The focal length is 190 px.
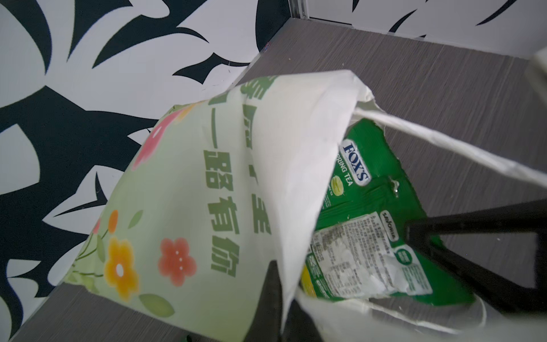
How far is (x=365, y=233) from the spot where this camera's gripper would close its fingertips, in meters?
0.099

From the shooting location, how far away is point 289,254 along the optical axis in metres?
0.081

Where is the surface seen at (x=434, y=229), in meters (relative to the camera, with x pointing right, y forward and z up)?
(0.099, 0.122, -0.040)

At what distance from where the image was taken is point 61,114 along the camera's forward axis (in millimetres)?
269

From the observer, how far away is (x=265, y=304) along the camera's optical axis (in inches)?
2.56

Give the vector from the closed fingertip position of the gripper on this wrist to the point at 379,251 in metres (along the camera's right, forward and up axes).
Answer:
(0.080, 0.059, -0.015)

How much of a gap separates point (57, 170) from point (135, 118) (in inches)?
4.98

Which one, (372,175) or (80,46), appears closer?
(372,175)

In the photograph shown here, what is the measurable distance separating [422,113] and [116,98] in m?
0.477

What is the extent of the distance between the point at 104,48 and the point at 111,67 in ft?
0.079

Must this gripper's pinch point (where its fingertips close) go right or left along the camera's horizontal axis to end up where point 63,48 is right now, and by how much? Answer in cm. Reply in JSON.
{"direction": "left", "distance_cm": 28.1}

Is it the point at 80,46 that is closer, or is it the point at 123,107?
the point at 80,46

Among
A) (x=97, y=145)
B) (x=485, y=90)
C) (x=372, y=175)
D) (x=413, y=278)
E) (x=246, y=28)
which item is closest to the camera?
(x=413, y=278)

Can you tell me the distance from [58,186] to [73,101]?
0.130 m

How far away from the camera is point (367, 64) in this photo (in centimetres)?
35.0

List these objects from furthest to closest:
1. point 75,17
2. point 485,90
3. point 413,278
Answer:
point 485,90
point 75,17
point 413,278

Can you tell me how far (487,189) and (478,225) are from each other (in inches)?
7.00

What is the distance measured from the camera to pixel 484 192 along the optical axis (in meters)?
0.223

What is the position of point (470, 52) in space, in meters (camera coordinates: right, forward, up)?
(0.307, 0.307, 0.167)

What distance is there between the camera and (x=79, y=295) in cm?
30.4

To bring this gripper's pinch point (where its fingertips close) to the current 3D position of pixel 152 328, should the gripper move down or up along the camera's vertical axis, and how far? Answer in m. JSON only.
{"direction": "down", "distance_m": 0.156}

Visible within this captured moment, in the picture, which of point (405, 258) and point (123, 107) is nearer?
point (405, 258)

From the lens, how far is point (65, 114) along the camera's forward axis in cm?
27.2

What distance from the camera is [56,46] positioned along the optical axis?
0.242m

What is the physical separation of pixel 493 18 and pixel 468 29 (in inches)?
1.24

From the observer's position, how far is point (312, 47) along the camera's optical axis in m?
0.410

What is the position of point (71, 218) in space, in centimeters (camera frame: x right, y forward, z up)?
(-35.7, 32.5, -8.8)
